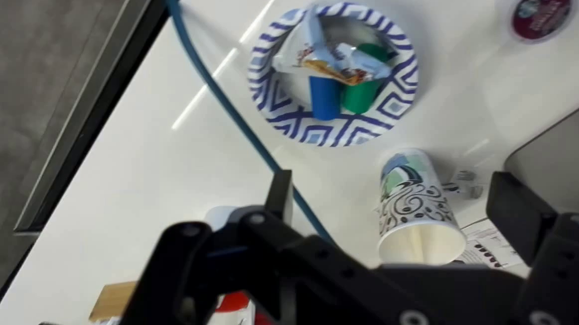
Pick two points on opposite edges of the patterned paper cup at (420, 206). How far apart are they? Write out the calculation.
True size: about 7.2 cm
Endpoints: (377, 207), (450, 206)
Apparent size = sqrt((450 - 377)^2 + (207 - 206)^2) = 73 px
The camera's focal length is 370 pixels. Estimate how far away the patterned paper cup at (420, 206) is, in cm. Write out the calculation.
Distance from the camera = focal length * true size / apparent size = 370 * 7.2 / 73 = 36.5 cm
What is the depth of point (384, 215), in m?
0.374
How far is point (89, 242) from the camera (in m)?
0.579
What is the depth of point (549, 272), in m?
0.085
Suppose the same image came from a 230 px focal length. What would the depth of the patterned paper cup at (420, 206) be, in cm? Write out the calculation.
Distance from the camera = focal length * true size / apparent size = 230 * 7.2 / 73 = 22.7 cm
